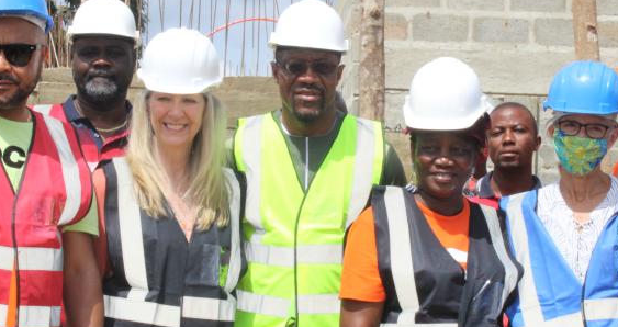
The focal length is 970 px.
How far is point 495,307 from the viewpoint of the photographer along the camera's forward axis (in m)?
3.33

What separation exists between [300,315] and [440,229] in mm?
645

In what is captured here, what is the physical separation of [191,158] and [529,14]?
250 inches

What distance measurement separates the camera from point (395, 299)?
3.30 m

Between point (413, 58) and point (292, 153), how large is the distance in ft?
18.0

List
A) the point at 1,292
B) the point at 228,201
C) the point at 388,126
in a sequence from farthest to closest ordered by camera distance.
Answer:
the point at 388,126, the point at 228,201, the point at 1,292

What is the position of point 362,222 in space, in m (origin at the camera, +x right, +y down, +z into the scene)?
(0.19, 0.21, 3.38)

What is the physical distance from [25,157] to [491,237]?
165cm

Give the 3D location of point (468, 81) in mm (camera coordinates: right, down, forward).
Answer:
(573, -294, 3474)

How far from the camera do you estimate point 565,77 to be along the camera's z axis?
3531mm

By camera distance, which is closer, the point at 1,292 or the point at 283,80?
the point at 1,292

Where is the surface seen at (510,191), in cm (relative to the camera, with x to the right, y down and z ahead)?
(105, 15, 503)

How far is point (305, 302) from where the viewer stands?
144 inches

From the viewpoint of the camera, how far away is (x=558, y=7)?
368 inches

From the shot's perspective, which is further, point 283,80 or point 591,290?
point 283,80

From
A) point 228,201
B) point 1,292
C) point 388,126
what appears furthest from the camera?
point 388,126

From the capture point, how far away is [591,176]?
3549mm

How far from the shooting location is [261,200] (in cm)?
378

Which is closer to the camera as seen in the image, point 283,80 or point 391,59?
point 283,80

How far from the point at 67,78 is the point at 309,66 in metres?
7.25

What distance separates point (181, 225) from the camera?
3.54 m

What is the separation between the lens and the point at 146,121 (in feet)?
12.1

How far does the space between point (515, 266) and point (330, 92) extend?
3.41 ft
